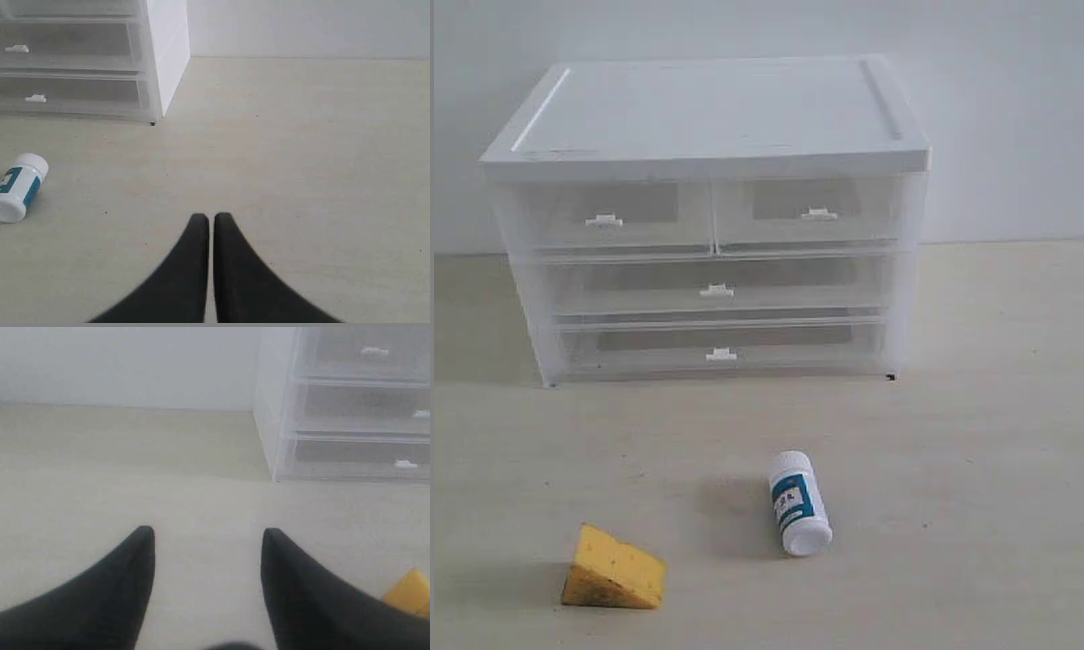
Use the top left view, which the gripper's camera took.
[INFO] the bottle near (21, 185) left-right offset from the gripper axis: Left 19.2 cm.
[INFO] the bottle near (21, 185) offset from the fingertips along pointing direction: 20.4 cm.
